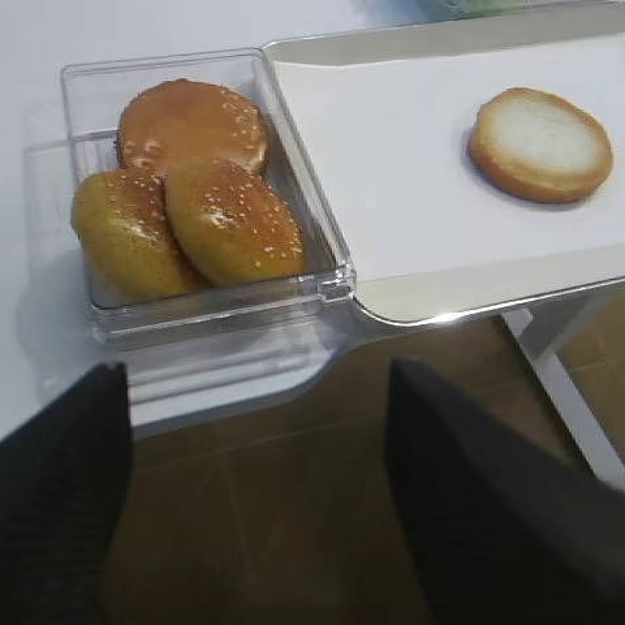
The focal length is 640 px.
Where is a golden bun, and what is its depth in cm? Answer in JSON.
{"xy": [119, 220], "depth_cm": 29.9}
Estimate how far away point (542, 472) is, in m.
0.08
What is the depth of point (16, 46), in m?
0.49
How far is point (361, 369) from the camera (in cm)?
137.2
